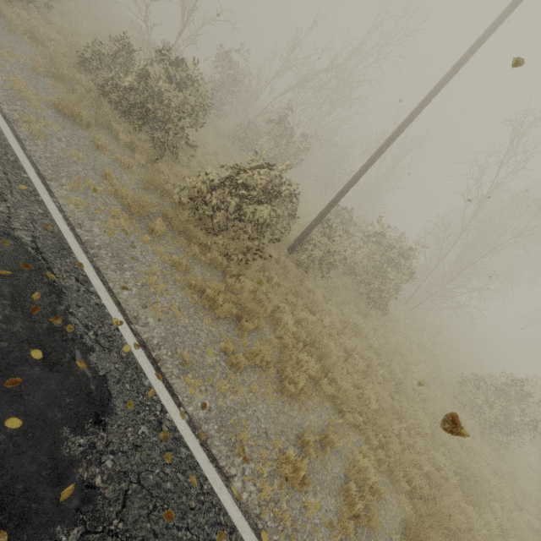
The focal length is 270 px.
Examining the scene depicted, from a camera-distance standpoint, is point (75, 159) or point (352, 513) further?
point (75, 159)

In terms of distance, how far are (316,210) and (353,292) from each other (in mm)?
10417

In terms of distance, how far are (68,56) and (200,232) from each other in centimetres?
1067

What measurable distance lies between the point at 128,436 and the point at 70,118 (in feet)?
31.3

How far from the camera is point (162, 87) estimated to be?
9.05 metres

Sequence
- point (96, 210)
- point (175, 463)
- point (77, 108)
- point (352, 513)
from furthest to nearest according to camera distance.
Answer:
point (77, 108)
point (96, 210)
point (352, 513)
point (175, 463)

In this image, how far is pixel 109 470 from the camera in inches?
124

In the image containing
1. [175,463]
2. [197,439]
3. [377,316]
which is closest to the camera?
[175,463]

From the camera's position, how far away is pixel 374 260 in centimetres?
1328

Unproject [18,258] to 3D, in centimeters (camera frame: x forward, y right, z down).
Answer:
(420, -392, -19)

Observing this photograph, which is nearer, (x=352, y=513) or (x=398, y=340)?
(x=352, y=513)

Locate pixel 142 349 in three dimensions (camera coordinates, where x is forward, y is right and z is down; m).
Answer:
(4.50, -2.13, 1.32)

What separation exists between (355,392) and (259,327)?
2.97 meters

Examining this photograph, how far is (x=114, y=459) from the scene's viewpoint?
3.25 m

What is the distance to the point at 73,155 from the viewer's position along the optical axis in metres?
7.23

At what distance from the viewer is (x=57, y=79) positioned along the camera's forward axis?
378 inches

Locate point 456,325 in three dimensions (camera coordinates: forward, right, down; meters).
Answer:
(24.48, 16.87, 5.01)

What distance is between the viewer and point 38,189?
5461mm

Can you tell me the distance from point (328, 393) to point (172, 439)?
12.9ft

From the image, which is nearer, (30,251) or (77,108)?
(30,251)

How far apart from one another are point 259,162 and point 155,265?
4.04 meters

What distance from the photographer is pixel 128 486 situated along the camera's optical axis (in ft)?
10.3
